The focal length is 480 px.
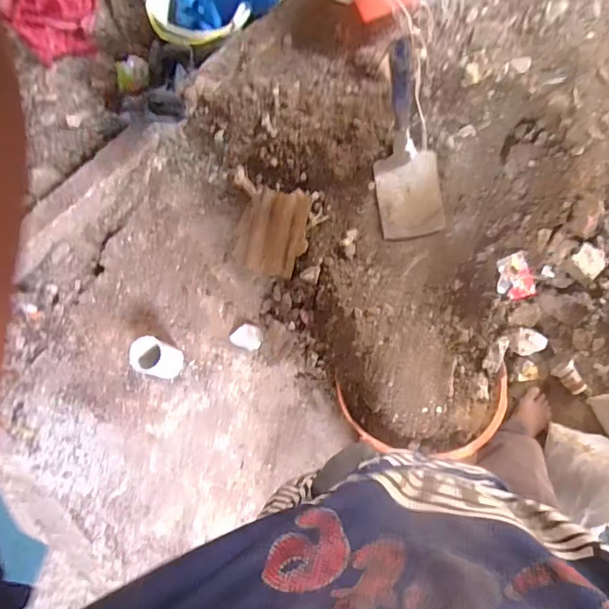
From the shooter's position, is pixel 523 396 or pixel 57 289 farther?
pixel 57 289

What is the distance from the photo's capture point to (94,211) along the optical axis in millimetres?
1438

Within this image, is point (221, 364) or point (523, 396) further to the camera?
point (221, 364)

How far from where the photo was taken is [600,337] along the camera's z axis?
1.185 m

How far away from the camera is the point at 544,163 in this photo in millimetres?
1199

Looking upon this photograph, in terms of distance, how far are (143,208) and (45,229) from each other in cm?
25.0

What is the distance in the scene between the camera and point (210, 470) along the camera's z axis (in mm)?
1333

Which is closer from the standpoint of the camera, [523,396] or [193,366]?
[523,396]

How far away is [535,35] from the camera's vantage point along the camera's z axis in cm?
127.7

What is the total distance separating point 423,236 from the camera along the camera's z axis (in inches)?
53.08

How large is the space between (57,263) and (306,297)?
68.7 centimetres

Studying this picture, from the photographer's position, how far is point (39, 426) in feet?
4.540

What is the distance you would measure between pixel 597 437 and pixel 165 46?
142.5 cm

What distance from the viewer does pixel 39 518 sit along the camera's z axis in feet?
3.994

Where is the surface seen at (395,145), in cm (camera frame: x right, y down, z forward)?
(25.3, -40.8, 135.9)

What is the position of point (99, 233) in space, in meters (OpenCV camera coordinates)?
(-0.551, -0.175, 1.464)

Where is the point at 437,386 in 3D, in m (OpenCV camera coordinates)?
(0.327, 0.204, 1.131)

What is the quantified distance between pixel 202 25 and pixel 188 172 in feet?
1.169

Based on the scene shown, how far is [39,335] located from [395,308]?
99.0cm

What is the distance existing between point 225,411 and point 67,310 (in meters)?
0.508

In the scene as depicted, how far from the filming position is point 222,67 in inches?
55.25
